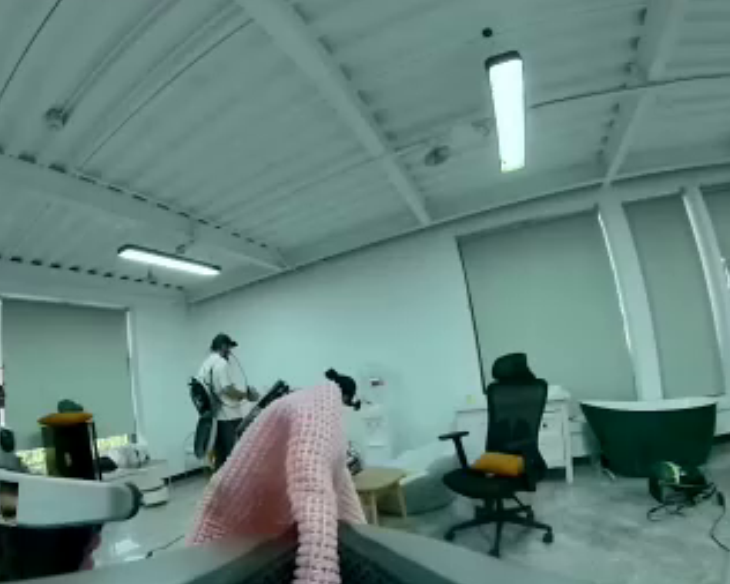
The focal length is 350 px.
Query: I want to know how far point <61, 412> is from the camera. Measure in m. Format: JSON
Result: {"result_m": 2.658}
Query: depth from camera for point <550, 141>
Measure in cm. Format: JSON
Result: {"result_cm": 293.9}
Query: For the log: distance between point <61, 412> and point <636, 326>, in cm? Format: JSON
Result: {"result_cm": 588.6}
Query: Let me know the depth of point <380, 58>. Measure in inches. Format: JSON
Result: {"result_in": 76.0}
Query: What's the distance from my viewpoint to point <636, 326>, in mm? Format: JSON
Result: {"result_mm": 3043}
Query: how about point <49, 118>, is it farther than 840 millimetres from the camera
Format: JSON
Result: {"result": true}
